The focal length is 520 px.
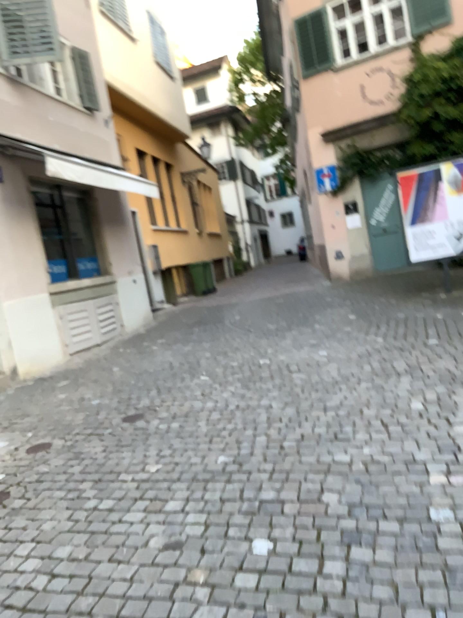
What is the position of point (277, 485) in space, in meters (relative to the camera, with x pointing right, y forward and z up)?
(0.26, 2.83, -1.00)

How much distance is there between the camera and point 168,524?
8.45ft

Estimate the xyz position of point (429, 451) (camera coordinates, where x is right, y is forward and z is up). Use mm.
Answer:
(1147, 3000, -860)

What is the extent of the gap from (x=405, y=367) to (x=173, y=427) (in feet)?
6.86

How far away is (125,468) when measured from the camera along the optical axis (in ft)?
10.9

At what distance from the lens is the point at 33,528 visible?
2.73m

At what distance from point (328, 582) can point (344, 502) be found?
1.94 ft

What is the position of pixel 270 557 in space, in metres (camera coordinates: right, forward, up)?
(0.17, 2.21, -1.08)

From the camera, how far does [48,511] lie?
290 cm

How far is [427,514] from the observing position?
7.91 ft

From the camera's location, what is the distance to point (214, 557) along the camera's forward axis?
2.25 meters

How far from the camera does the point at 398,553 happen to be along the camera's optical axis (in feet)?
7.05

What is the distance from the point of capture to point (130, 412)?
4449 mm

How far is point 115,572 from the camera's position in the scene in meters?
2.25

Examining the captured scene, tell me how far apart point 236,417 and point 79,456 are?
117 centimetres
